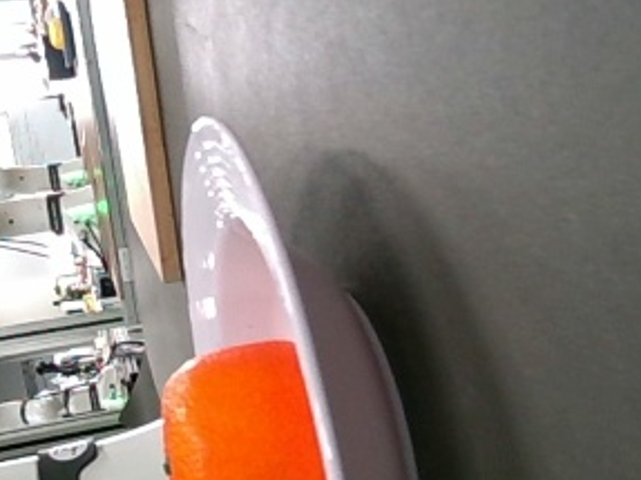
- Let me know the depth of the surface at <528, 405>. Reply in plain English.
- It's 15.7cm away.
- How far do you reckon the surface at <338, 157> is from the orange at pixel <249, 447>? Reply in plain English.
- My estimate is 8.6cm.
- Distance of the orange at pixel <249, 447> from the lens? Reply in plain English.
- 24.3cm from the camera.
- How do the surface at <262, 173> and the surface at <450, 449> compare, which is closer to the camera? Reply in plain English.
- Should be the surface at <450, 449>.
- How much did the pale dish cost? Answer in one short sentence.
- I can't tell the dish's price from a photo.
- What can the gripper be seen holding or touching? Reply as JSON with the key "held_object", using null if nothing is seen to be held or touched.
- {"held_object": null}
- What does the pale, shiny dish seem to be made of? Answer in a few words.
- Glazed ceramic or plastic
